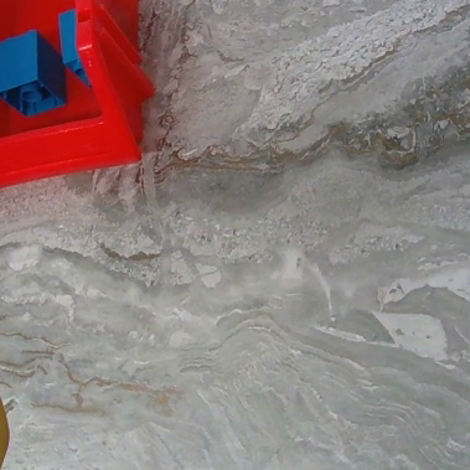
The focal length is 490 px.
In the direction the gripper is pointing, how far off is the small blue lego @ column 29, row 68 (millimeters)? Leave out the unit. 242
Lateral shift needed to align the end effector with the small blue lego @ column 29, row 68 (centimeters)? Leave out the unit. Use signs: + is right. -13
